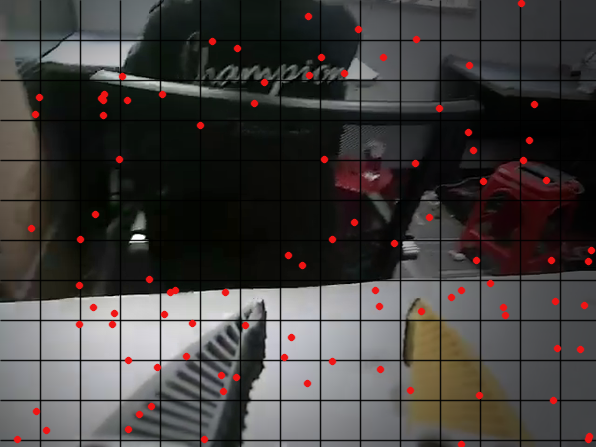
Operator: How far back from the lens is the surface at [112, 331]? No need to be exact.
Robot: around 44 centimeters
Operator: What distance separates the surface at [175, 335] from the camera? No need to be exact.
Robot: around 44 centimeters
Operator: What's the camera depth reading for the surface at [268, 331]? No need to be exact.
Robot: around 45 centimeters
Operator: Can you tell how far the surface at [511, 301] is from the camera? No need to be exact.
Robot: around 52 centimeters
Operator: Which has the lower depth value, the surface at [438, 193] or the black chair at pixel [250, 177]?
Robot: the black chair at pixel [250, 177]
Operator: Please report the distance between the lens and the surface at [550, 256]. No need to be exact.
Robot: around 159 centimeters
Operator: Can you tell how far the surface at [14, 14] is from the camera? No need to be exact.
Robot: around 114 centimeters
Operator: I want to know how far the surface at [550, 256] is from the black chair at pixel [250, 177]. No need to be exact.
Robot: around 145 centimeters
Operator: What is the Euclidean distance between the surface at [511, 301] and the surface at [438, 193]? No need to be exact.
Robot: around 158 centimeters
